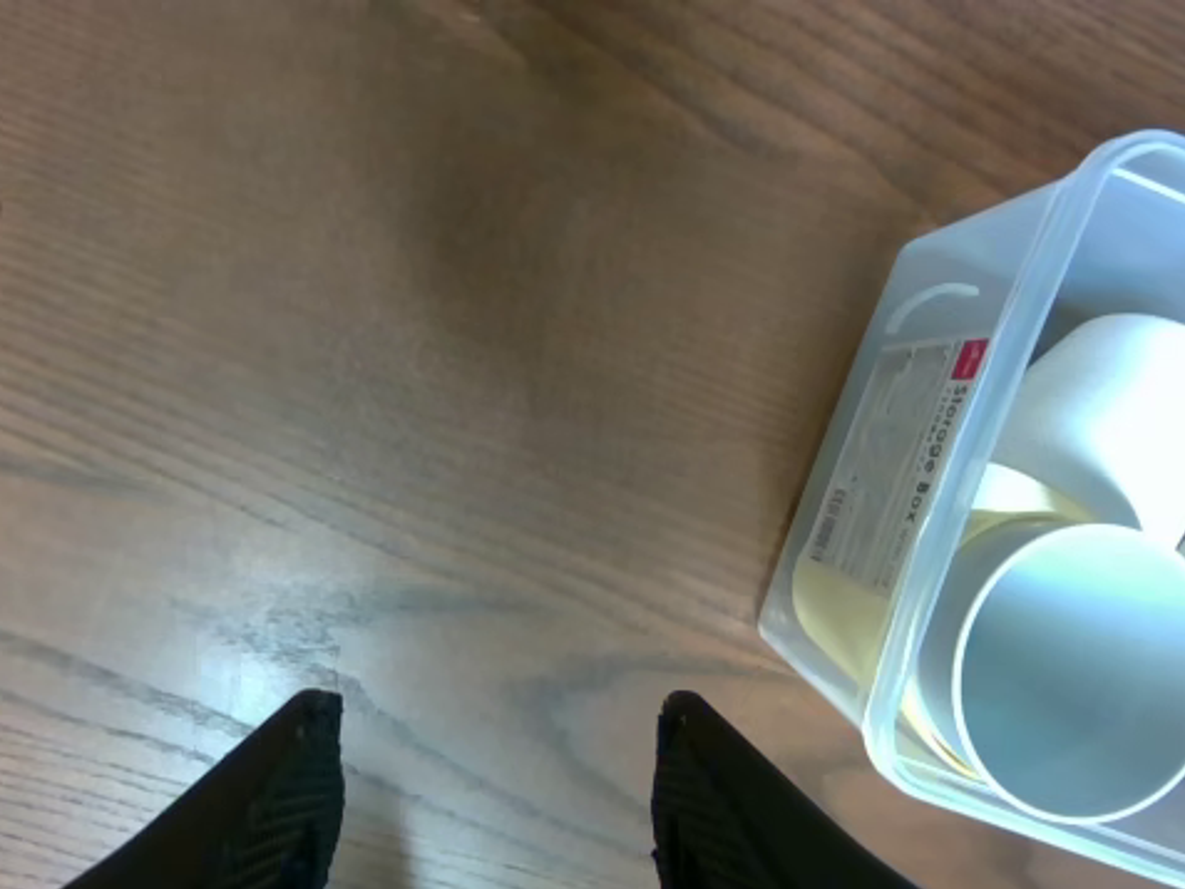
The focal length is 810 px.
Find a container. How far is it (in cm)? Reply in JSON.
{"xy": [1139, 237], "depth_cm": 23.2}
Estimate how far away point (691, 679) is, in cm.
30.7
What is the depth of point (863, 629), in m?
0.23
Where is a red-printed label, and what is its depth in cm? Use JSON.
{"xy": [972, 348], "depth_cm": 22.1}
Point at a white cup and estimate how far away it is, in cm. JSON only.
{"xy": [1071, 644], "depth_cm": 22.1}
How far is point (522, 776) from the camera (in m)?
0.30
